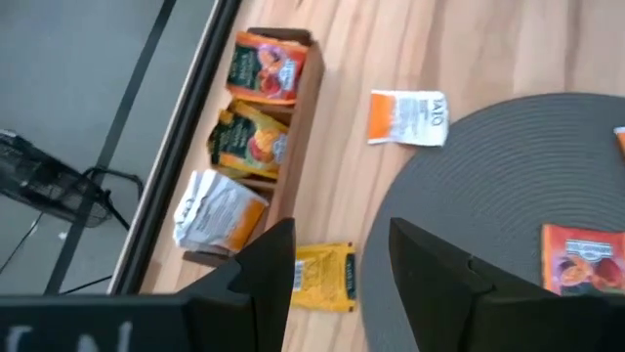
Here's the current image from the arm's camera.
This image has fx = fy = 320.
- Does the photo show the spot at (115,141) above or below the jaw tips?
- Above
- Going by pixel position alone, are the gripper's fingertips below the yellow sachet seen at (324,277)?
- No
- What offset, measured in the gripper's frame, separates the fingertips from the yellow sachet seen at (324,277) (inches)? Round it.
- Left: 0 inches; down: 5 inches; forward: 6 inches
